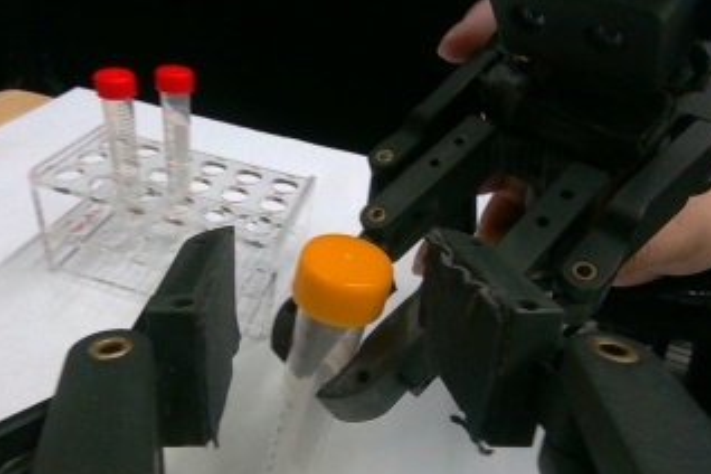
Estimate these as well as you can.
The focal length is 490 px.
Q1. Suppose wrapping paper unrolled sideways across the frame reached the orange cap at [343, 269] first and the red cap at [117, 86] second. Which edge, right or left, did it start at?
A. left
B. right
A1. B

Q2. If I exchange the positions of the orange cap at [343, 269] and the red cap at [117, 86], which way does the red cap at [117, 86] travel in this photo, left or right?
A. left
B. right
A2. B

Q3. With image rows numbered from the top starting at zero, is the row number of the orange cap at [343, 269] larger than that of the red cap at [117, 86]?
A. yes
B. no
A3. A

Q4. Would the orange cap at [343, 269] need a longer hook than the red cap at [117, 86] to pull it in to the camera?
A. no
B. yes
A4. A

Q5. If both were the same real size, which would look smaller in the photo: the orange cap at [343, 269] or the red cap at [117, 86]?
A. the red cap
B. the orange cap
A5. A

